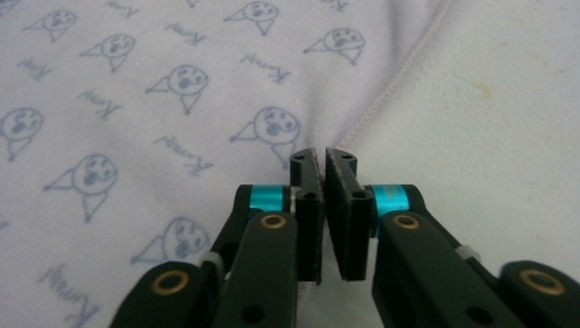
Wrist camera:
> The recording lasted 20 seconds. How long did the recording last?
20 seconds
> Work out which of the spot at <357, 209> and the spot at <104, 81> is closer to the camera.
spot at <357, 209>
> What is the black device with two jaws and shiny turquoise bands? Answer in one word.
Gripper
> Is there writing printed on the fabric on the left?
Yes, there is writing printed on it.
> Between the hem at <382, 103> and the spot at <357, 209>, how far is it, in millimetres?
73
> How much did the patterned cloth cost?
Can't tell from the photo.
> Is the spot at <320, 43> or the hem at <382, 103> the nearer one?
hem at <382, 103>
